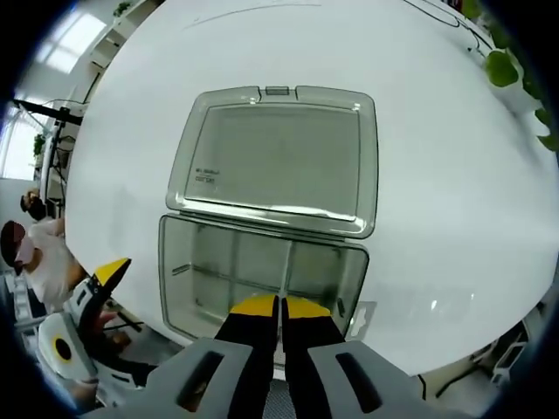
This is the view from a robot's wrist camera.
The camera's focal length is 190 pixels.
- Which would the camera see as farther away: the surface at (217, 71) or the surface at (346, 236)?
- The surface at (217, 71).
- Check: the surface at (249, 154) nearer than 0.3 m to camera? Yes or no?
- Yes.
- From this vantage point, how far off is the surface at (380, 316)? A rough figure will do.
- 0.14 m.
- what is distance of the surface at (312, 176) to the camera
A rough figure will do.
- 0.13 m.
